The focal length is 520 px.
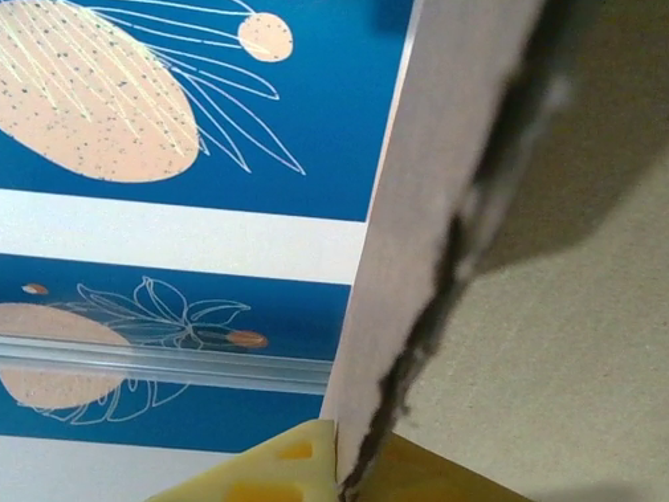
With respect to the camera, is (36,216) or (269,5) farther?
(36,216)

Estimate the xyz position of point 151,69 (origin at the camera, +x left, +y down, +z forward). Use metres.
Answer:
(0.126, -0.125, 0.362)

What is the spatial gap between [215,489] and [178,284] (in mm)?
582

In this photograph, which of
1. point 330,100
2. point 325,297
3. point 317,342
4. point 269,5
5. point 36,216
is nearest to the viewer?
point 269,5

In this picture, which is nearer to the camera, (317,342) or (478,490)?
(478,490)

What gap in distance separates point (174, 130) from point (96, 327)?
460mm

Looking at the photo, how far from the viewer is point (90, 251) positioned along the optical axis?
1.877 ft

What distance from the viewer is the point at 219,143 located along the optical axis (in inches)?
16.55

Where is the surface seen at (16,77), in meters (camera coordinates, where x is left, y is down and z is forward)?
(0.227, -0.124, 0.374)

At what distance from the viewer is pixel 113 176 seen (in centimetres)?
46.1

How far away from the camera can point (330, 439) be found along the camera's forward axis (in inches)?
3.26

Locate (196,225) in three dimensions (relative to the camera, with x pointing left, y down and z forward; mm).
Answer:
(136, -25, 518)

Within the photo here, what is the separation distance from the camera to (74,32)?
0.340 meters

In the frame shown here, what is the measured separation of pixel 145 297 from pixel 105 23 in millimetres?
397

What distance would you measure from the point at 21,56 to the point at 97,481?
60.4 centimetres

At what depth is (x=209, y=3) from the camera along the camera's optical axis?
319 mm

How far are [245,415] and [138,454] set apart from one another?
0.163 m

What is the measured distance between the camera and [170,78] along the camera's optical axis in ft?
1.208

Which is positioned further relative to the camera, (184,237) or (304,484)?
(184,237)

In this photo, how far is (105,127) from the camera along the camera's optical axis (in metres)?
0.411

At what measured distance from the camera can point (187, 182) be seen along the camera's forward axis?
0.463 meters

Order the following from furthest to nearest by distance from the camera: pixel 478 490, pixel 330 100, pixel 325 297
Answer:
pixel 325 297, pixel 330 100, pixel 478 490

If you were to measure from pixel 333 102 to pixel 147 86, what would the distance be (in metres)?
0.133
